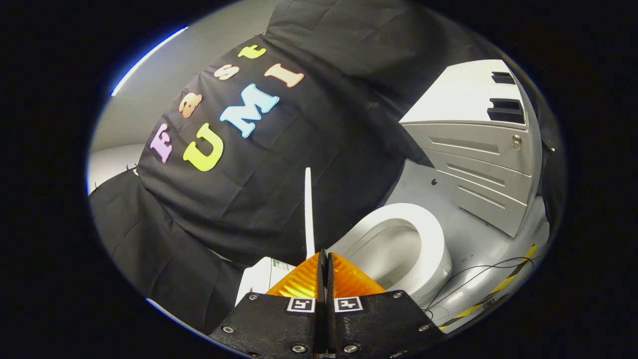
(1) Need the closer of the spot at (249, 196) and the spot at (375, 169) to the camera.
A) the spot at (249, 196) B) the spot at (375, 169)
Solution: A
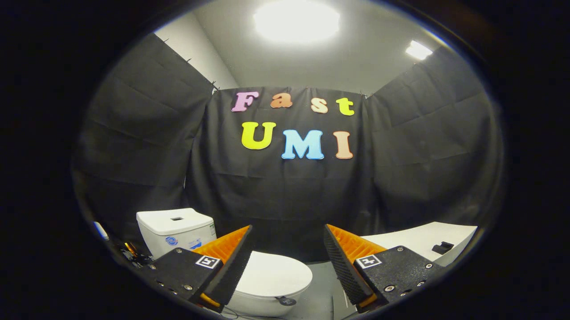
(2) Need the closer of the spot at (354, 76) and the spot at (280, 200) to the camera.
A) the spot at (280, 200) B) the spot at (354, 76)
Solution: A
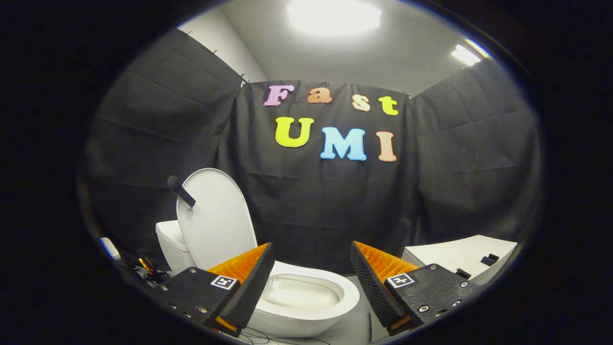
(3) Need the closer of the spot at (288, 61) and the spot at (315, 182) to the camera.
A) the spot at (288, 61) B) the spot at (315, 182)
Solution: B
